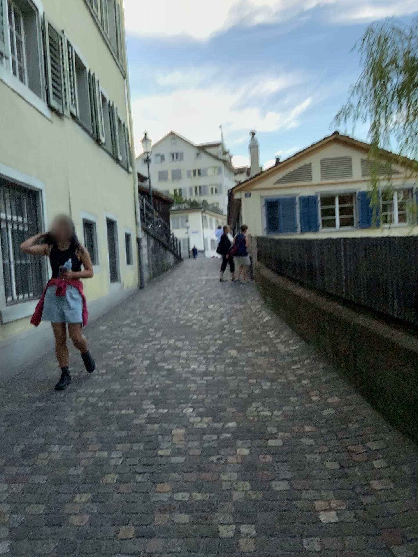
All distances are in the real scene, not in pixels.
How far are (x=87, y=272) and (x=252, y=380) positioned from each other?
76.6 inches

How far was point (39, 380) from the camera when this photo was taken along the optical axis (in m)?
4.63

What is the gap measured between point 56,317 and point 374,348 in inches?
111

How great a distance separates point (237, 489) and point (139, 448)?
82cm

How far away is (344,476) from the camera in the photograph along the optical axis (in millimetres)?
2760

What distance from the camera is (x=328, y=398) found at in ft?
13.0

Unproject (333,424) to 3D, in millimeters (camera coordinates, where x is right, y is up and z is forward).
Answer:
(928, -1128, 3469)

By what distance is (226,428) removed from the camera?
3480 mm

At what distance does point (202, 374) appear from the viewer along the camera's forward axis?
4.85m

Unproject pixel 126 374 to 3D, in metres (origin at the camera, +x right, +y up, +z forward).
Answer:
(-0.85, -1.07, 4.89)

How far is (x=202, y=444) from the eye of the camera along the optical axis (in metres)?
3.23

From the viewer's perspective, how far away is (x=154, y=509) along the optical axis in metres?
2.48

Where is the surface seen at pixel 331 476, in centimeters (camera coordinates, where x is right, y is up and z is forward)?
(73, -121, 277)

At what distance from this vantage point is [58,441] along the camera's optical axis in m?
3.31

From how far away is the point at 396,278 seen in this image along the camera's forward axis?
10.8 feet

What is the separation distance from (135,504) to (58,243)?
2756mm

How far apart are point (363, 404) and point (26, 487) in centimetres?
253
